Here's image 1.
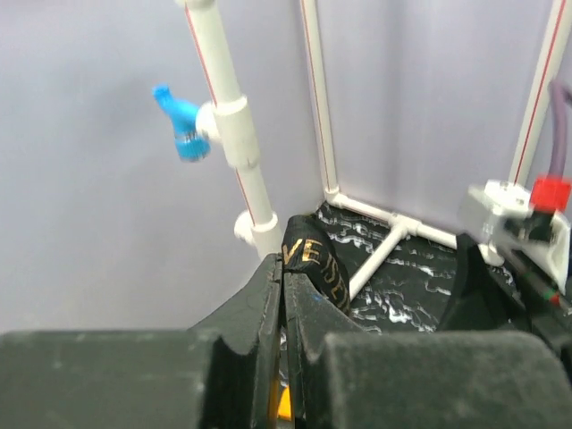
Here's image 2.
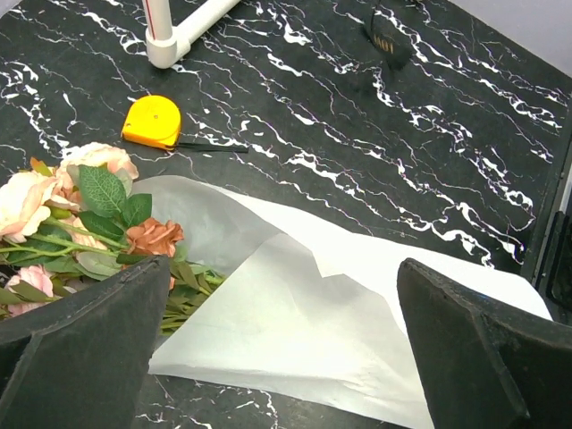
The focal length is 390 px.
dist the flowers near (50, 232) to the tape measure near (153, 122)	16 centimetres.
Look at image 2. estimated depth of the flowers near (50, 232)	34 centimetres.
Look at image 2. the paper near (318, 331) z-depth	37 centimetres.
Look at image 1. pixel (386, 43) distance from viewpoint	64 centimetres.
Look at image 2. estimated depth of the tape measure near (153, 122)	43 centimetres.
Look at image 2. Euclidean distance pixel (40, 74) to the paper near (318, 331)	42 centimetres.
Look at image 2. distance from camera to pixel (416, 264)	13 centimetres.
